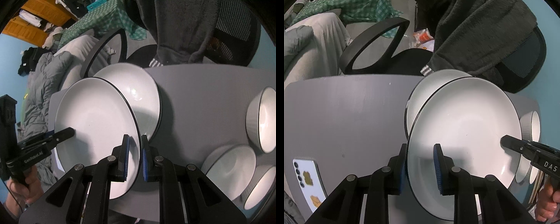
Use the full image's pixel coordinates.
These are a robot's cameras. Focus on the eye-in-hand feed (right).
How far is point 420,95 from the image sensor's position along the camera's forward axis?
0.14m

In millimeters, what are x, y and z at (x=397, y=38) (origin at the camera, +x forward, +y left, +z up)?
(372, 91, 274)

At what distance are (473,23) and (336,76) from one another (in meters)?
0.39

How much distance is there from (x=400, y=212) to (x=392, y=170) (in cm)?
15.6

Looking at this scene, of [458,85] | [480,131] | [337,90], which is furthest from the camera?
[337,90]

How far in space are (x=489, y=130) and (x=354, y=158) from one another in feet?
0.66

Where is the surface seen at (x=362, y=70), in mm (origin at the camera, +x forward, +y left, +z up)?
(330, 193, 134)

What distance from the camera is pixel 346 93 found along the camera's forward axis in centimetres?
16.2

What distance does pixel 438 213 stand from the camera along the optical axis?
8.2 cm

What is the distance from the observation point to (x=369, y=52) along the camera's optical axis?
0.84 meters

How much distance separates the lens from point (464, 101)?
123 millimetres

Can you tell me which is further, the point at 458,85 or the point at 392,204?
the point at 392,204

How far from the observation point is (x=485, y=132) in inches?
5.32

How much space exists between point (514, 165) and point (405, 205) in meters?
0.19

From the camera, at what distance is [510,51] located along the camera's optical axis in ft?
0.88

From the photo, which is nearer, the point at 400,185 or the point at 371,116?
the point at 400,185

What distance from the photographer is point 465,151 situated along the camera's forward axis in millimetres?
127
